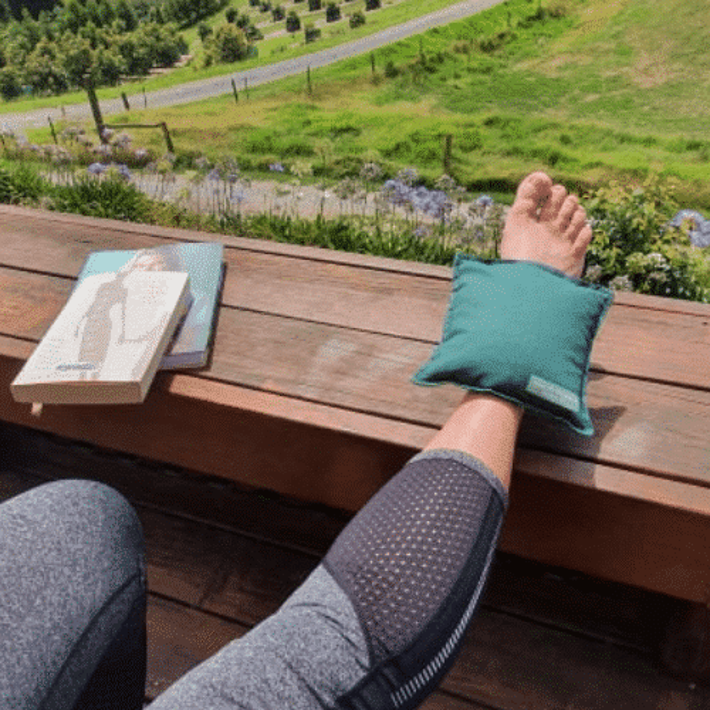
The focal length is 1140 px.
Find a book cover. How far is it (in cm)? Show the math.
Position in the image: (105, 340)
Edges: (16, 401), (188, 276)
Size in the image = √((188 − 16)² + (401 − 276)²) = 213 px
Actual size ≈ 23.6 cm
Distance from the camera = focal length × actual size / size in the image = 1140 × 23.6 / 213 = 126.3 cm
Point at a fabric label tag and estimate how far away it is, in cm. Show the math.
Position in the image: (553, 394)
Edges: (528, 381), (578, 405)
Size in the image = √((578 − 528)² + (405 − 381)²) = 55 px
Actual size ≈ 5.4 cm
Distance from the camera = focal length × actual size / size in the image = 1140 × 5.4 / 55 = 111.9 cm
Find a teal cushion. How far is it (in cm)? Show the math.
Position in the image: (520, 337)
Edges: (449, 304), (588, 368)
Size in the image = √((588 − 449)² + (368 − 304)²) = 153 px
Actual size ≈ 15.4 cm
Distance from the camera = focal length × actual size / size in the image = 1140 × 15.4 / 153 = 114.7 cm
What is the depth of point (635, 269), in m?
1.76
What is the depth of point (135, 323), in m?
1.28
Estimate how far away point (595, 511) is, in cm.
113.9
